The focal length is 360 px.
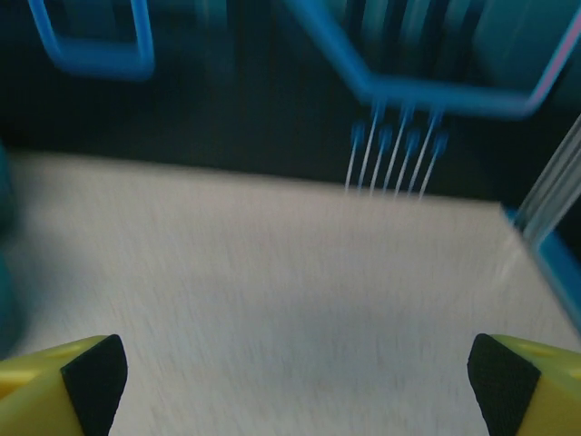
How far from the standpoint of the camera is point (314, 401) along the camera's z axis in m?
0.29

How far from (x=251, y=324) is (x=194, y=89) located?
0.30 metres

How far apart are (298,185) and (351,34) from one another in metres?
0.21

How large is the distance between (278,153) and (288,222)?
0.343 feet

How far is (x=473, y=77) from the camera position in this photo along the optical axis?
16.46 inches

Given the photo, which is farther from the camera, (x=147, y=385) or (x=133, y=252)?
(x=133, y=252)

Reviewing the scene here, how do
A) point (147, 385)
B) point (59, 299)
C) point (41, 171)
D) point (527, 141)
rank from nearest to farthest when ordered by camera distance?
point (147, 385)
point (59, 299)
point (527, 141)
point (41, 171)

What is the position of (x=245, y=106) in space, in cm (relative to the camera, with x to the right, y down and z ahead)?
(-5.9, -14.7, 45.5)

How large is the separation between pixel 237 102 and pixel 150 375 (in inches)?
12.84

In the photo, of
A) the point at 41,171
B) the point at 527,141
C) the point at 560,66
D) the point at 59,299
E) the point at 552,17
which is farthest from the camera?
the point at 41,171

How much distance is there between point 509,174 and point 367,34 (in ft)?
0.92

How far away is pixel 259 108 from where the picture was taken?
1.497ft

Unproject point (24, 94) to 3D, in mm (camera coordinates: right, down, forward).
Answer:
(-350, -166, 461)

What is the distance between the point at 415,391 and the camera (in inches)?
11.86

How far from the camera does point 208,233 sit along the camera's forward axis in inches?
16.86

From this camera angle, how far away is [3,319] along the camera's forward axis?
0.30 m

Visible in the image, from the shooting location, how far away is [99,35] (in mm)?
412

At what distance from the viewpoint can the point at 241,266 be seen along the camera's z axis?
0.39 metres

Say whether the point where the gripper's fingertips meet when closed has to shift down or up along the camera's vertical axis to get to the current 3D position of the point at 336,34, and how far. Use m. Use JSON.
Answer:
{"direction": "up", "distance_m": 0.245}

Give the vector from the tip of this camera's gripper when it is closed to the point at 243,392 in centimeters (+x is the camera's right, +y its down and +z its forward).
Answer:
(-4.1, 10.6, 19.6)

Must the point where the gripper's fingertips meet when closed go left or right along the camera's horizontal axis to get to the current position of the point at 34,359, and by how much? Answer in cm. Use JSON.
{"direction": "left", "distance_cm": 5.7}

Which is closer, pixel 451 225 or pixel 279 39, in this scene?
pixel 279 39

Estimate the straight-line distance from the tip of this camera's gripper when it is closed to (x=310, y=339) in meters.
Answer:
0.25

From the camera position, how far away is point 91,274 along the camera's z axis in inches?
14.49

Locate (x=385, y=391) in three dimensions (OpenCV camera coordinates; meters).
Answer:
(0.079, 0.145, 0.300)

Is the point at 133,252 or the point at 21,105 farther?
the point at 21,105

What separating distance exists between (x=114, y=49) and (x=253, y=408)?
0.42m
